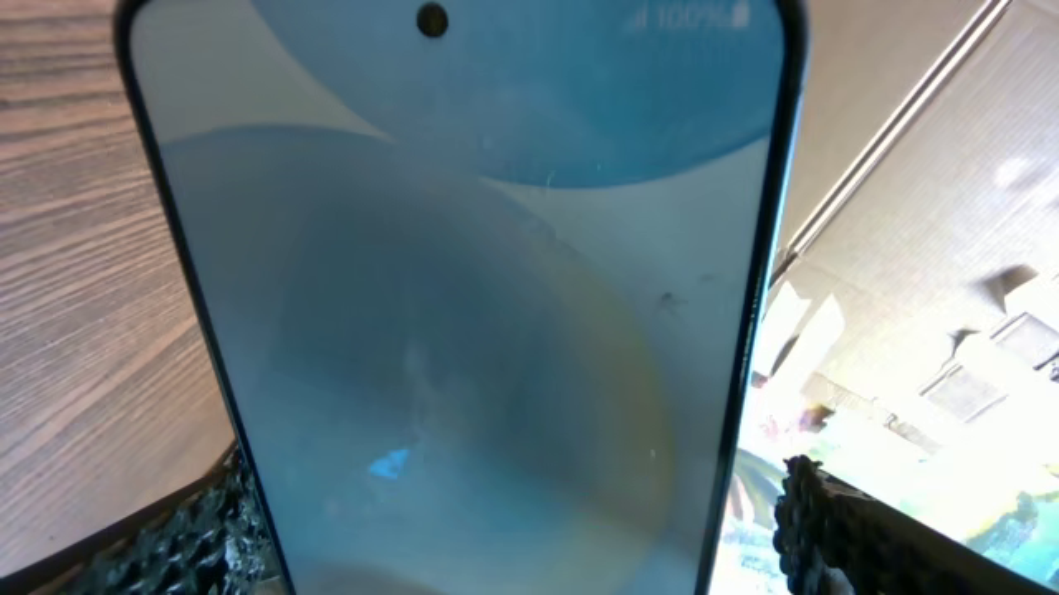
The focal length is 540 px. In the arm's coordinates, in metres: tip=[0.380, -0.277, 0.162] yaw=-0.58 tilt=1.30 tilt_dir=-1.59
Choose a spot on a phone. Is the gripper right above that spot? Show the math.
Phone: at (472, 176)
Spot straight below the gripper: (525, 488)
Error right in the image ≈ 0.034 m (measured parallel to the ground, though from here the point appears left of the landing spot)
Error up in the image ≈ 0.040 m
Image right, in the arm's axes = (cos(yaw), sin(yaw)) = (cos(-0.58), sin(-0.58)) = (0.836, -0.548)
Image up, in the arm's axes = (-sin(yaw), cos(yaw)) = (0.548, 0.836)
Move = error right · image right + error up · image up = 0.034 · (0.836, -0.548) + 0.040 · (0.548, 0.836) = (0.050, 0.015) m
Target = tip + move = (0.380, -0.277) + (0.050, 0.015) = (0.430, -0.262) m
Distance to move = √(0.050² + 0.015²) = 0.052 m
Lined up (within 0.02 m)? 0.052 ≥ 0.02, so no
